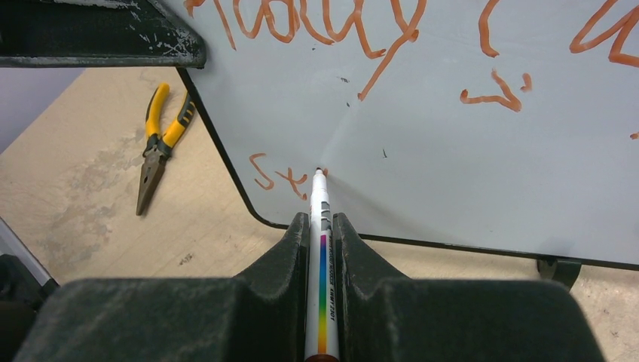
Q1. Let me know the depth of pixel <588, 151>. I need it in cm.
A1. Close to 15.6 centimeters.

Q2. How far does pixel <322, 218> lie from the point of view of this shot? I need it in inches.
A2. I'd estimate 5.7 inches.

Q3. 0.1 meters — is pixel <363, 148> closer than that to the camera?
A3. no

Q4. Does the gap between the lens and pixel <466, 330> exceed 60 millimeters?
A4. no

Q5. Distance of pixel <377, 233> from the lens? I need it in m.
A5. About 0.242 meters.

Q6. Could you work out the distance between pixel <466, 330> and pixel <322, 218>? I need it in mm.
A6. My estimate is 115 millimeters.

